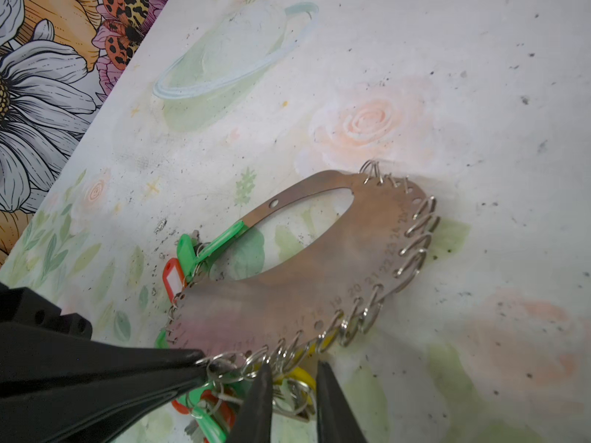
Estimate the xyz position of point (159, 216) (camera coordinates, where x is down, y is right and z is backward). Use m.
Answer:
(-0.004, -0.145, -0.264)

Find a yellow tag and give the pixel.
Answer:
(300, 374)

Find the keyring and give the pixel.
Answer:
[310, 276]

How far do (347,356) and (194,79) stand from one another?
36.6 centimetres

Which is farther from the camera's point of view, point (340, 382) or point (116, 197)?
point (116, 197)

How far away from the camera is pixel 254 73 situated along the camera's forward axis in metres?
0.282

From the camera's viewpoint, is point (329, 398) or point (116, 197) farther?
point (116, 197)

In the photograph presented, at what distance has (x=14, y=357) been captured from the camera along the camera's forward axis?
0.088m

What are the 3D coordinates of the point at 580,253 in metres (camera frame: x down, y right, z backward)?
(0.013, 0.126, -0.110)

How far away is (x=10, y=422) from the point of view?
0.077 metres

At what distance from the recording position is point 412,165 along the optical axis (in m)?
0.160

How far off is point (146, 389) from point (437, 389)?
12.9 centimetres

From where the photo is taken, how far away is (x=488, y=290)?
0.119 m

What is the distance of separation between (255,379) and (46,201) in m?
0.568

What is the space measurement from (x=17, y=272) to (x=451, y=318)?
582mm

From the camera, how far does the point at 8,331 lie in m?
0.092

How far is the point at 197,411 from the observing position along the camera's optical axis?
12.6 centimetres

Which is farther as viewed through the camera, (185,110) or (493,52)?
(185,110)

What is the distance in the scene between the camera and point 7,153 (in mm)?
439
